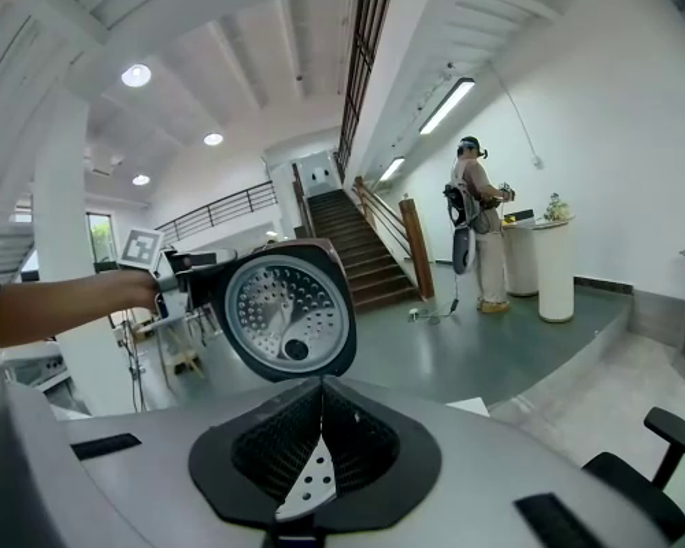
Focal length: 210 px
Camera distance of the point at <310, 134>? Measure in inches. 232.2 in.
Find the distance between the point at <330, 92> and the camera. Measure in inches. Looks like 214.5 in.
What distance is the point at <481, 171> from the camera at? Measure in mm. It's roughly 1455 mm from the lens.
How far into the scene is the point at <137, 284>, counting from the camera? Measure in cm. It's about 23.1 cm away.
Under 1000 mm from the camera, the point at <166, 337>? no
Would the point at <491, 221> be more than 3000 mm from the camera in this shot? no
